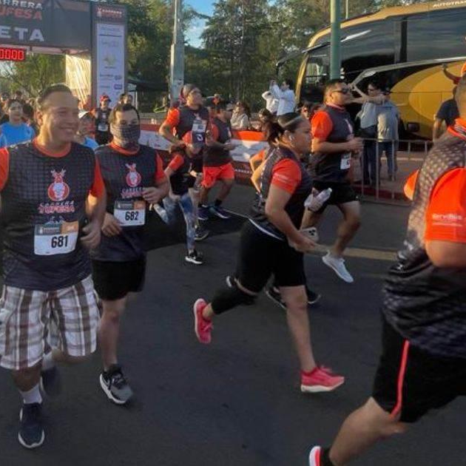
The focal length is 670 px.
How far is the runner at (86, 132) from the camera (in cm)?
594.9
